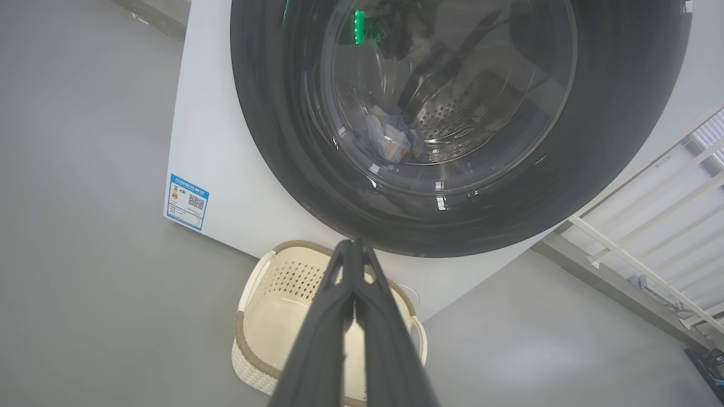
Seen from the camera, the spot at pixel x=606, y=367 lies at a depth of 103.5 centimeters.
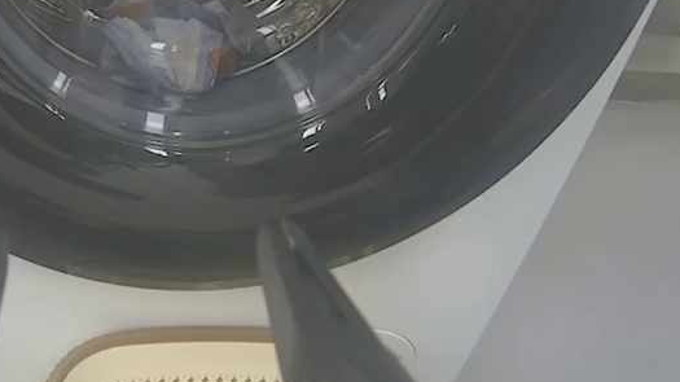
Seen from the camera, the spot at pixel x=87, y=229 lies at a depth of 38.9 centimeters.
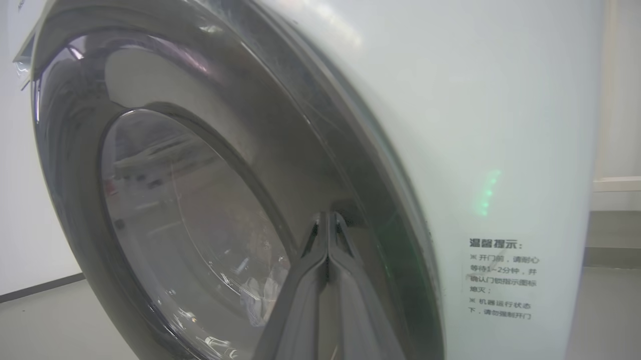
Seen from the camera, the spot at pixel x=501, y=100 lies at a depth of 9.3 centimeters.
